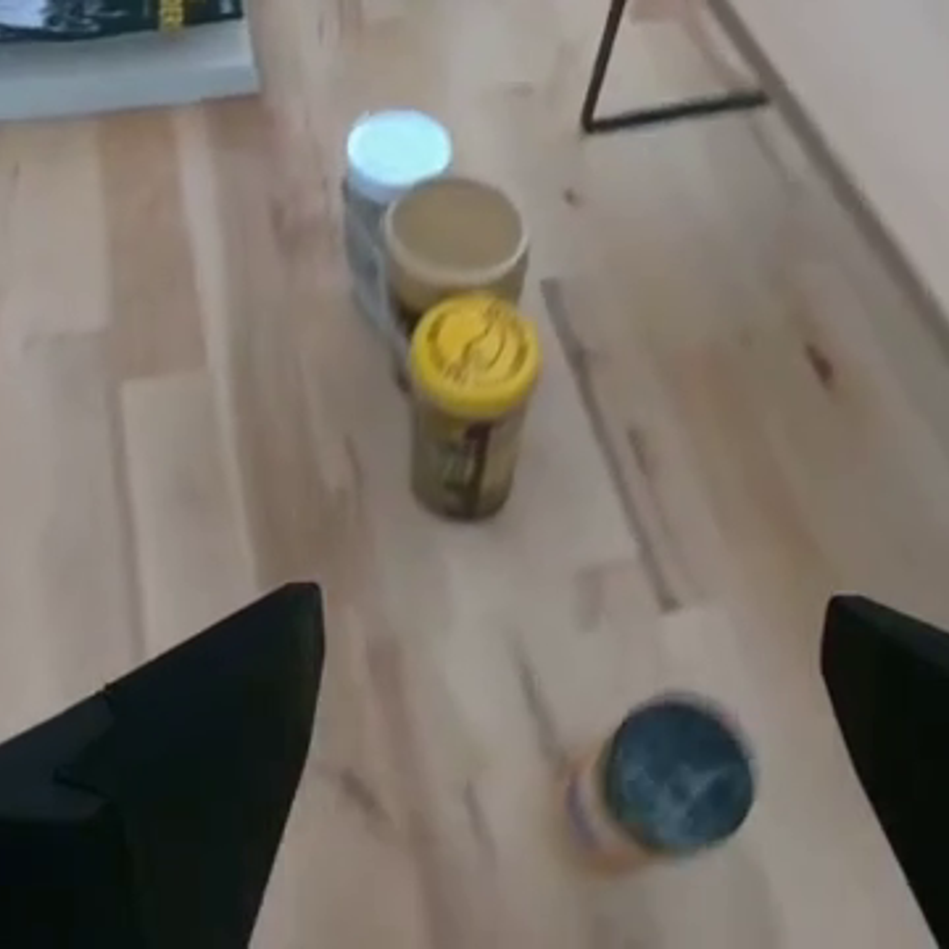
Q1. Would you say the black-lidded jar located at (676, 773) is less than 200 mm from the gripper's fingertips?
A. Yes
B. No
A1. A.

